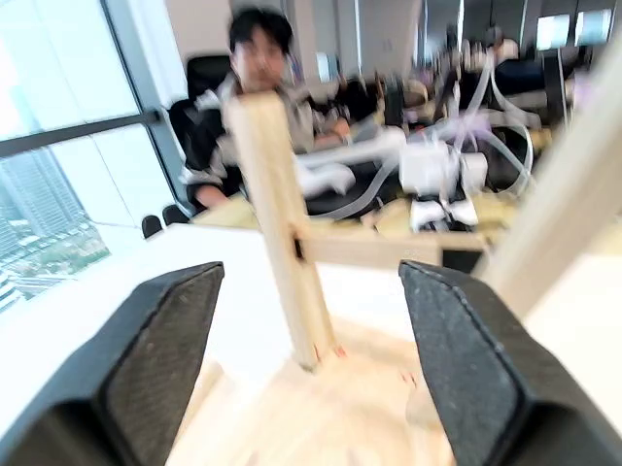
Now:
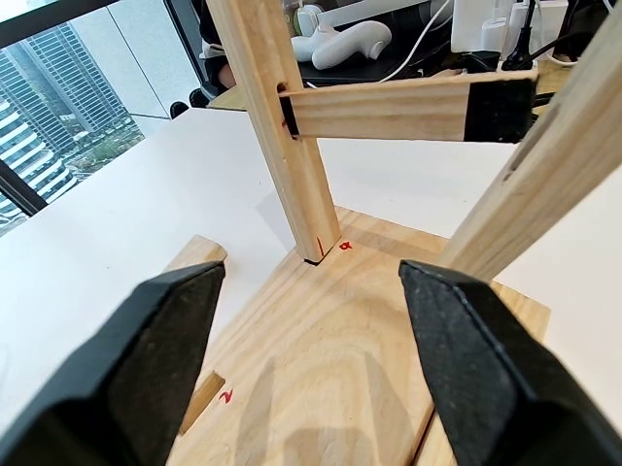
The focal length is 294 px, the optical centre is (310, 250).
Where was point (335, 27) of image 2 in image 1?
[308, 168]
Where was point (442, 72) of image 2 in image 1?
[396, 200]
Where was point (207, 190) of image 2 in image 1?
hidden
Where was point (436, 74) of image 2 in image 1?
[391, 202]
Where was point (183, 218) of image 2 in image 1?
hidden
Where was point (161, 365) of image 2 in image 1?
on the gripper
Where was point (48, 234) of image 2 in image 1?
out of view
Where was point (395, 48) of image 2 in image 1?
[356, 181]
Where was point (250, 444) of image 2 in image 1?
out of view
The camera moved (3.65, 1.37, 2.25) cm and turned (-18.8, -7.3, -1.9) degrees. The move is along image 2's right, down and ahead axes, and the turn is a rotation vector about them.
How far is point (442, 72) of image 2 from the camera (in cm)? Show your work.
In image 1: (396, 200)
Lens distortion: small
Corrected for the turn = (396, 200) rotated by (18.8, 7.3, 1.9) degrees = (456, 89)
Shift in y = 89 - 72 = 17 px
Pixels from centre = 89 - 250 = -161 px
Depth = (focal length × move down - pixels from centre × move ahead) / shift = (294 × 1.37 - (-161) × 2.25) / 17 = (402.78 - (-362.25)) / 17 = 765.03 / 17 = 45.0 cm
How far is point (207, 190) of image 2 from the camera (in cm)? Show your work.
In image 1: hidden, so can't triangulate
Depth by eye ≈ 38.4 cm
